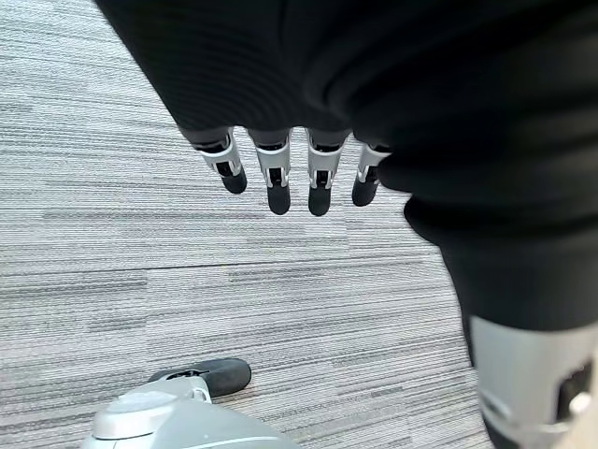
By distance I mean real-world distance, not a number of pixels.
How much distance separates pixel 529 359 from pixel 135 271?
1.853 feet

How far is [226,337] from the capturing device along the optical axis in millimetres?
527

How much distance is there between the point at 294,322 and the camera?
0.564 meters

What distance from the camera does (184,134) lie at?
0.104m

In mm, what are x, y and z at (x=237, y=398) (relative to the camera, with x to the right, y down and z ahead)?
(-118, 272, 513)

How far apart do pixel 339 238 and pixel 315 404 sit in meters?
0.326

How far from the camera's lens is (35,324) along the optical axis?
1.500 ft

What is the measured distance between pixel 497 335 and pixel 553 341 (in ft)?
0.034

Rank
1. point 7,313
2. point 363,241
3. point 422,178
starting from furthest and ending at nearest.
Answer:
point 363,241
point 7,313
point 422,178

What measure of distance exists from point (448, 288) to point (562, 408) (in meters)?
0.701

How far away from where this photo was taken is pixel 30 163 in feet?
1.635

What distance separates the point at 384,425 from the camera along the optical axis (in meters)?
0.581

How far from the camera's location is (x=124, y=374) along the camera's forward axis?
47.9cm

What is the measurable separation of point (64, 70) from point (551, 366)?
773mm

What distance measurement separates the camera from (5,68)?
51.1cm

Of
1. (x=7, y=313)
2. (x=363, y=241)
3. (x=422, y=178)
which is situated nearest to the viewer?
(x=422, y=178)

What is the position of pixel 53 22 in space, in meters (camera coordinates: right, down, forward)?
(-0.481, -0.419, 0.550)

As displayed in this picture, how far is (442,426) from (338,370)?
0.887 feet

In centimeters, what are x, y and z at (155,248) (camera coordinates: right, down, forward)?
(-26.9, 1.2, 52.8)

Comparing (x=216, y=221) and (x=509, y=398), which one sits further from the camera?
(x=216, y=221)

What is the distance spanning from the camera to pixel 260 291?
55.7cm
